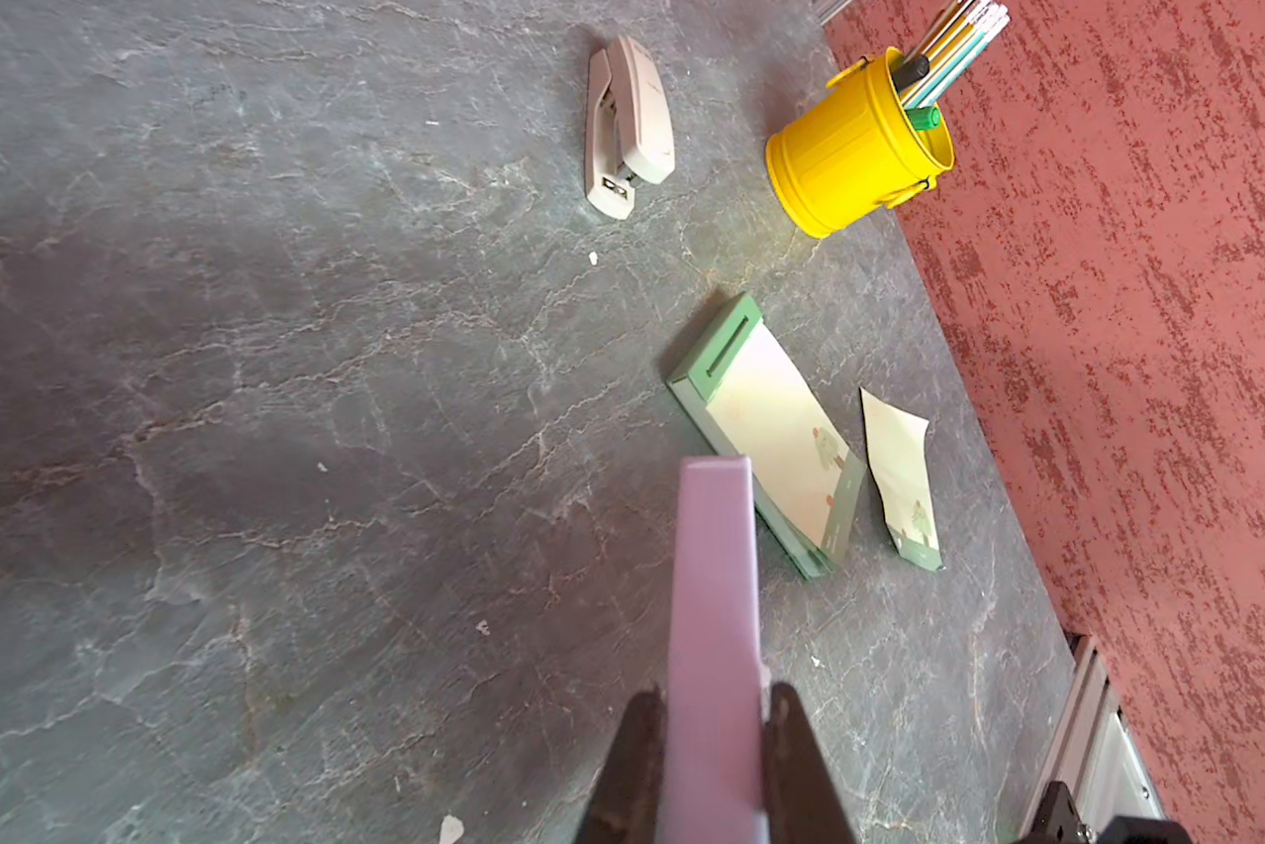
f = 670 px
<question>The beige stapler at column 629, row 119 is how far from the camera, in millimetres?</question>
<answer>Close to 362 millimetres.</answer>
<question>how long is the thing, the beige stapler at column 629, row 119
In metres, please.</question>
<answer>It's 0.099 metres long.</answer>
